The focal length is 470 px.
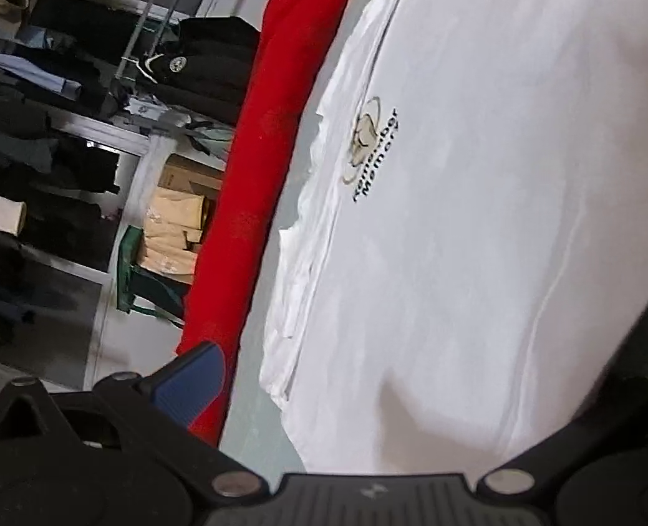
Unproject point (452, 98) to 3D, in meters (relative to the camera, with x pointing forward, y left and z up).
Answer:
(0.227, -0.066, 0.086)

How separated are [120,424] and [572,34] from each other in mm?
184

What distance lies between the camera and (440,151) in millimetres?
225

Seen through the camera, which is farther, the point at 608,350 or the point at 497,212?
the point at 497,212

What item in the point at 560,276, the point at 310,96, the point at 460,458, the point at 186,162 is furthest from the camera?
the point at 186,162

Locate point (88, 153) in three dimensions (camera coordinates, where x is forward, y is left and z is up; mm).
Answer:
(2396, 1369, 610)

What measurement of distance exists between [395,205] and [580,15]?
14.8 centimetres

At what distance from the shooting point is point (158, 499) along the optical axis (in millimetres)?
59

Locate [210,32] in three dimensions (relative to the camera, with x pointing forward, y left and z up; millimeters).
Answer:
(2001, 568, 1089)

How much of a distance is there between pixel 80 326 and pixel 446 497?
274.8 centimetres

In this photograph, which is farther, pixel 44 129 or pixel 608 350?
pixel 44 129

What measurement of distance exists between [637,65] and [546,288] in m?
0.075

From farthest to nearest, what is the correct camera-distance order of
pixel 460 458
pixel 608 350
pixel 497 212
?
pixel 497 212
pixel 460 458
pixel 608 350

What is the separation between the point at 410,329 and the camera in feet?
0.679

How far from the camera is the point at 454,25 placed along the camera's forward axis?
246 millimetres

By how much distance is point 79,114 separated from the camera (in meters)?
2.330

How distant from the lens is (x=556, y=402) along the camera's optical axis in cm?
10.7

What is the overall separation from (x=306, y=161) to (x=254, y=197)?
0.170 metres

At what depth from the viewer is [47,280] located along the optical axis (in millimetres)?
2313

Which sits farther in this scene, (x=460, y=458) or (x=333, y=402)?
(x=333, y=402)

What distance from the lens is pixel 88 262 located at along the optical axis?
2409 millimetres

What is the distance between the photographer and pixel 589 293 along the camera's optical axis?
0.349 ft

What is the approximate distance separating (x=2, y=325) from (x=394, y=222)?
2135mm
